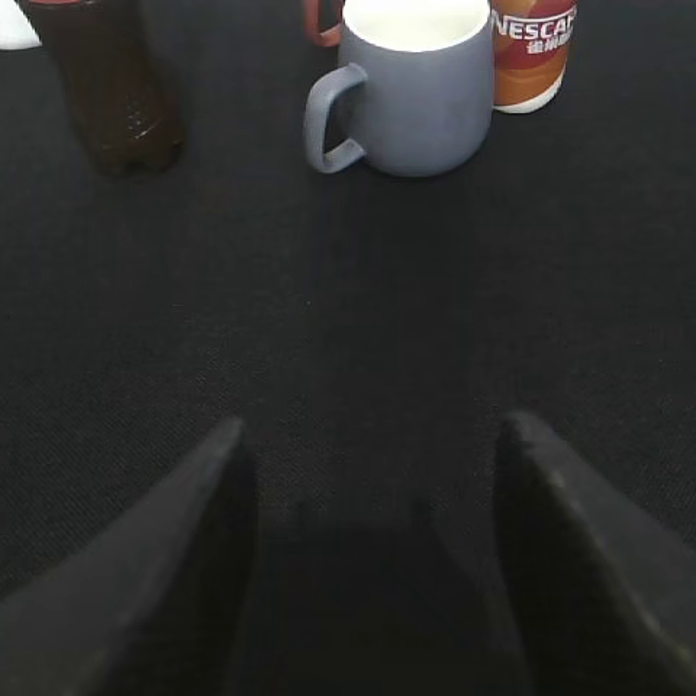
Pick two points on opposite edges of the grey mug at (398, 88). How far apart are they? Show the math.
Real size ≈ 9.4 cm
Opposite edges: (312, 88), (492, 88)
Size in pixels = 492 − 312 = 180 px
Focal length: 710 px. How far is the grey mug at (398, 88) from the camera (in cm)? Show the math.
Distance = focal length × real size / size in pixels = 710 × 9.4 / 180 = 37.1 cm
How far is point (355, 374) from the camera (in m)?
0.313
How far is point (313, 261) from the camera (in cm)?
35.2
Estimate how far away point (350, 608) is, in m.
0.256
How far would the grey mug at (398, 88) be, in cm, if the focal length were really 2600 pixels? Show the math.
Distance = focal length × real size / size in pixels = 2600 × 9.4 / 180 = 135.8 cm
